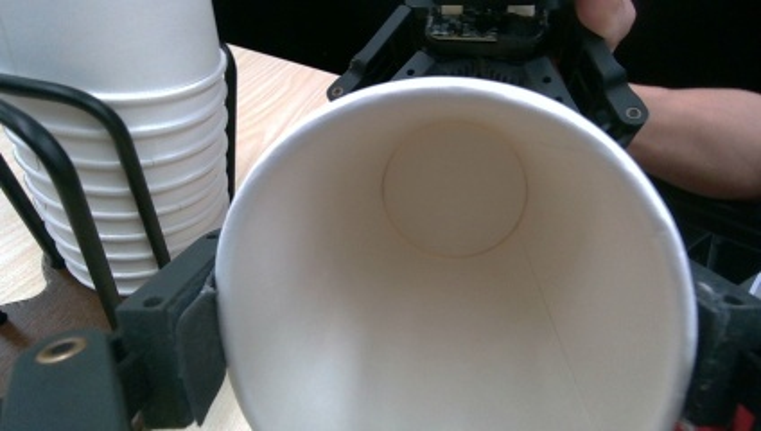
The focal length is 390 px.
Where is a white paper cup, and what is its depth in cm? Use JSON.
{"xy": [454, 282], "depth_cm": 12.2}
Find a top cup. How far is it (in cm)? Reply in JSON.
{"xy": [112, 49], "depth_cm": 13.2}
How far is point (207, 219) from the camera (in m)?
0.205
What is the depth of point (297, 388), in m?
0.083
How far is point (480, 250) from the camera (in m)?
0.132
